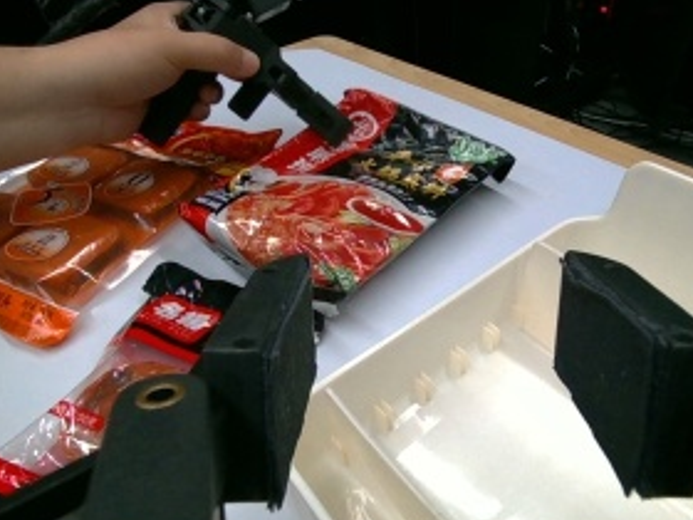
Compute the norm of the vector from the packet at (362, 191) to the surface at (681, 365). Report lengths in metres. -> 0.310 metres
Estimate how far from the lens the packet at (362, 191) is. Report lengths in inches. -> 14.5 inches
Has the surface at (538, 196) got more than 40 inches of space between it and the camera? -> no
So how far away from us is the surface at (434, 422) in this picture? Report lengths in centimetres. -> 26.0 centimetres
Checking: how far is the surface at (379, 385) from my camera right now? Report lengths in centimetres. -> 24.2 centimetres
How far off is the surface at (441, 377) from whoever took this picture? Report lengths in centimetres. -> 27.1 centimetres
